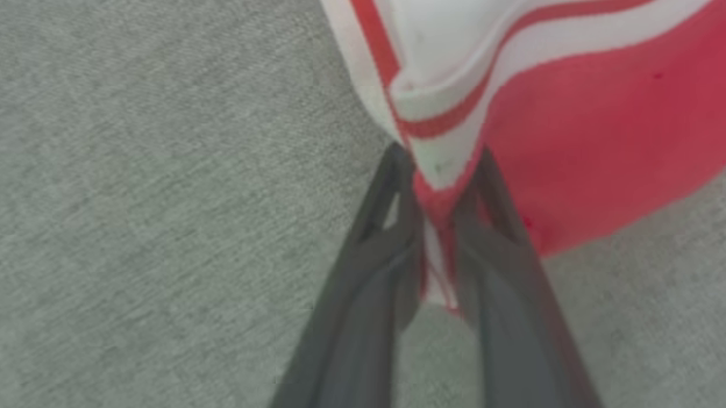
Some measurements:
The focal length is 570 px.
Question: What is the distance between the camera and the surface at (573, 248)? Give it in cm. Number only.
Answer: 13.3

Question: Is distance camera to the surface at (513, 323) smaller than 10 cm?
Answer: yes

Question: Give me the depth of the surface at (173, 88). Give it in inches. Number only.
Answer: 5.6

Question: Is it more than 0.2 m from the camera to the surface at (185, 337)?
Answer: no

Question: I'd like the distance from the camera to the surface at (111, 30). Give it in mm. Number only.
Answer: 143

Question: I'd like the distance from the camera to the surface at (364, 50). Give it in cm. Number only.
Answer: 12.7

